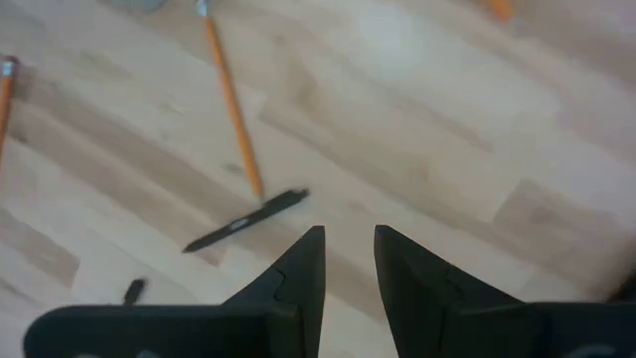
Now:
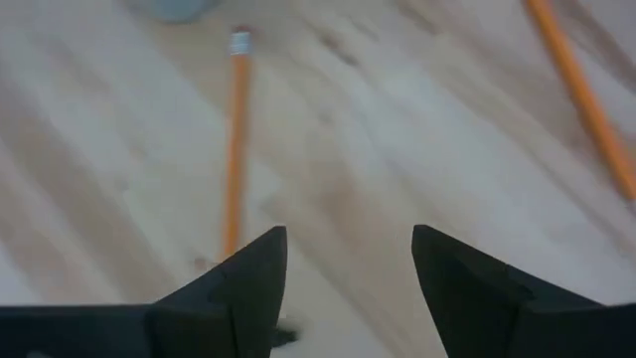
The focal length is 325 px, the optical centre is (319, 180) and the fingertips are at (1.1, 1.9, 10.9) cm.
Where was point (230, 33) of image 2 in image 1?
[195, 3]
